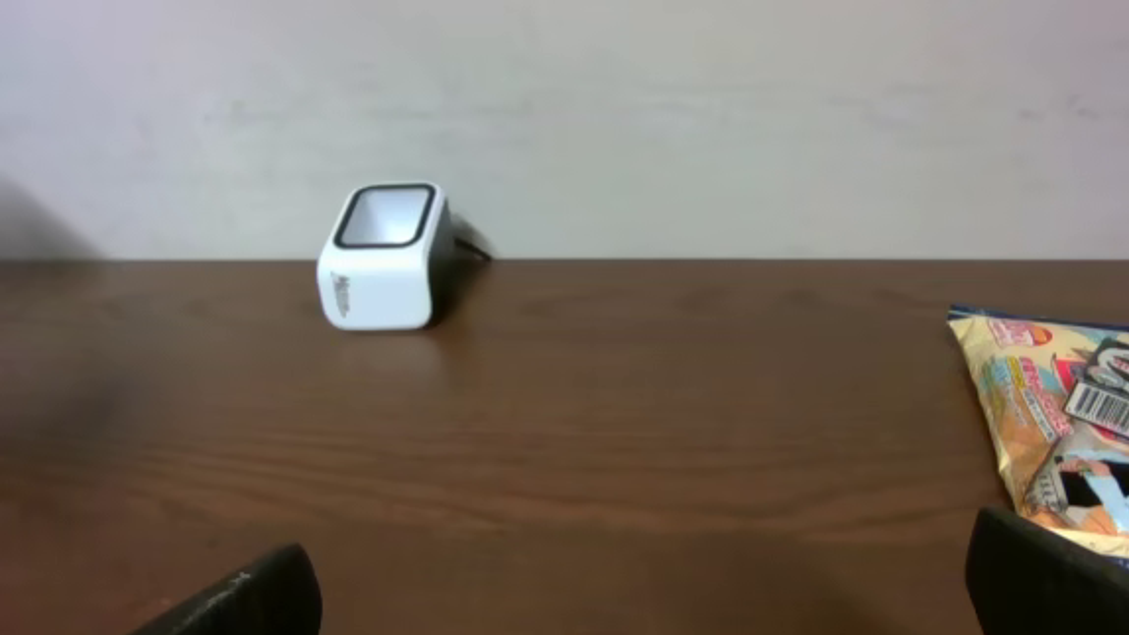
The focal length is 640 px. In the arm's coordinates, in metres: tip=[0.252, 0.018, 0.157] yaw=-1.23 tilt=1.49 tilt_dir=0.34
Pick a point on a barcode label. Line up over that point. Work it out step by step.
Barcode label: pixel (1122, 409)
Where the gripper would land: below the picture
Error right in the picture ≈ 0.245 m
Error up in the picture ≈ 0.197 m
Picture right, in the arm's axes = (cos(yaw), sin(yaw)) = (cos(-1.23), sin(-1.23)) = (0.334, -0.942)
Picture up, in the arm's axes = (-sin(yaw), cos(yaw)) = (0.942, 0.334)
Move = error right × picture right + error up × picture up = 0.245 × (0.334, -0.942) + 0.197 × (0.942, 0.334) = (0.267, -0.165) m
Target = tip + move = (0.252, 0.018) + (0.267, -0.165) = (0.519, -0.147) m
Distance to move = √(0.267² + (-0.165)²) = 0.314 m
Lined up already (within 0.02 m)? 0.314 ≥ 0.02, so no
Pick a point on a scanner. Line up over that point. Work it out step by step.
Scanner: pixel (384, 256)
Where the gripper would land: below the picture
Error right in the picture ≈ -0.187 m
Error up in the picture ≈ 0.394 m
Picture right, in the arm's axes = (cos(yaw), sin(yaw)) = (cos(-1.23), sin(-1.23)) = (0.334, -0.942)
Picture up, in the arm's axes = (-sin(yaw), cos(yaw)) = (0.942, 0.334)
Move = error right × picture right + error up × picture up = -0.187 × (0.334, -0.942) + 0.394 × (0.942, 0.334) = (0.309, 0.308) m
Target = tip + move = (0.252, 0.018) + (0.309, 0.308) = (0.561, 0.326) m
Distance to move = √(0.309² + 0.308²) = 0.436 m
Lined up already (within 0.02 m)? 0.436 ≥ 0.02, so no
